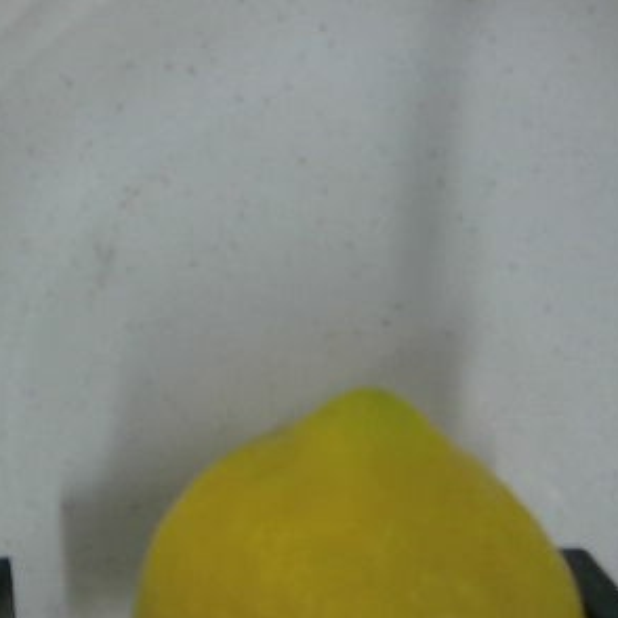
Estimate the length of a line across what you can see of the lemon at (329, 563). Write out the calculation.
Physical span ≈ 5.3 cm
Opposite edges: (146, 563), (564, 563)
Span in the image = 564 - 146 = 418 px
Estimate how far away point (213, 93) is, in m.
0.146
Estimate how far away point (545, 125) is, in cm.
14.7
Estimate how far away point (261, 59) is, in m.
0.145
